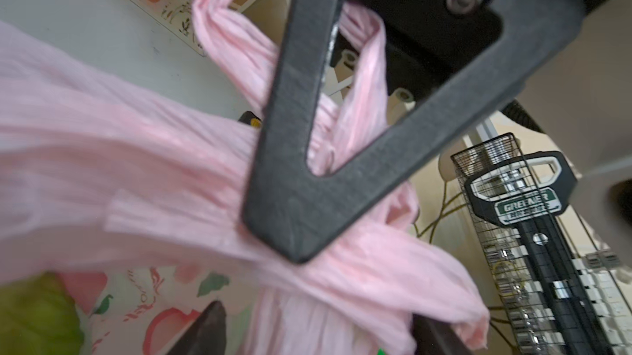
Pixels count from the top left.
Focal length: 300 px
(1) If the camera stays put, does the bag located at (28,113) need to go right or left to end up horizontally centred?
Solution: right
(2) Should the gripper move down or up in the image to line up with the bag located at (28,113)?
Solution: up
